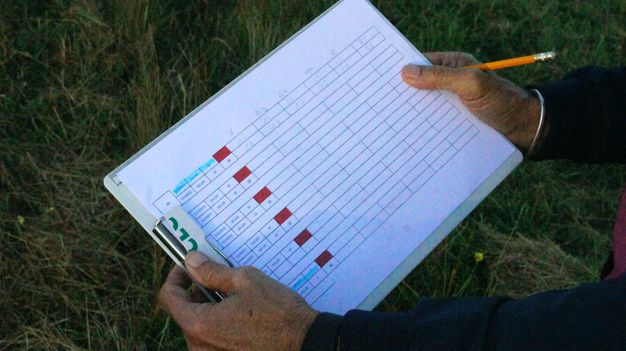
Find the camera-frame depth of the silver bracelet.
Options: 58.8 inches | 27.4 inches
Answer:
27.4 inches
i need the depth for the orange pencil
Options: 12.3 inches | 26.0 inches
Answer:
26.0 inches
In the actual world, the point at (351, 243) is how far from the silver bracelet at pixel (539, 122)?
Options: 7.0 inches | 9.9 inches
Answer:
9.9 inches
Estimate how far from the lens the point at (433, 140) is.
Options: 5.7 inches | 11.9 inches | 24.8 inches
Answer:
24.8 inches
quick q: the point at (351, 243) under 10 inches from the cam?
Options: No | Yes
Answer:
No
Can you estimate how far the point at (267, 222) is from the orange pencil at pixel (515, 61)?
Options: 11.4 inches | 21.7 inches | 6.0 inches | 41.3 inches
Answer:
11.4 inches
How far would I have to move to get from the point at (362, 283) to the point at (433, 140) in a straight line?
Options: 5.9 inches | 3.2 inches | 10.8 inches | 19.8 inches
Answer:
5.9 inches
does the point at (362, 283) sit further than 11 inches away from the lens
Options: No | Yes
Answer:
Yes
